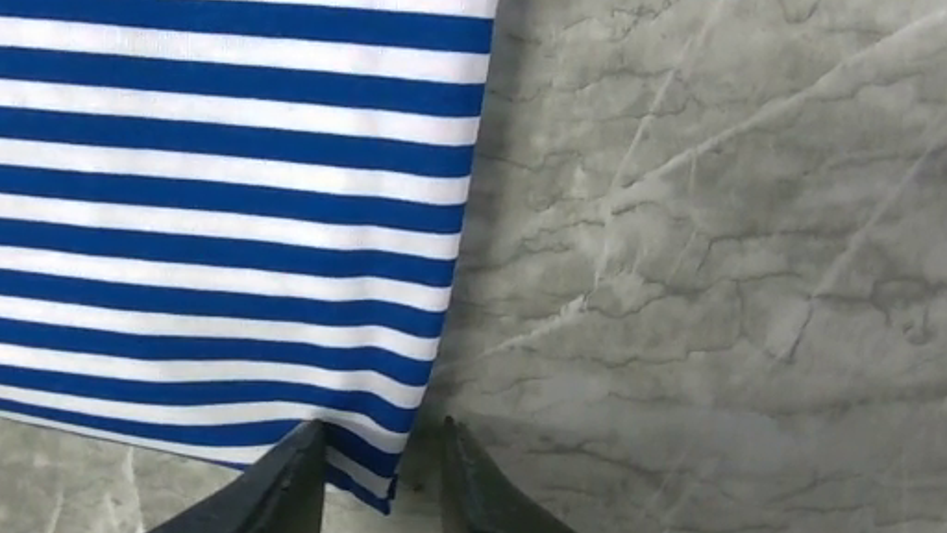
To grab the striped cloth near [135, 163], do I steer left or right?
left
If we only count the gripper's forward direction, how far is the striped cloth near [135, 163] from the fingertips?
about 2.2 cm
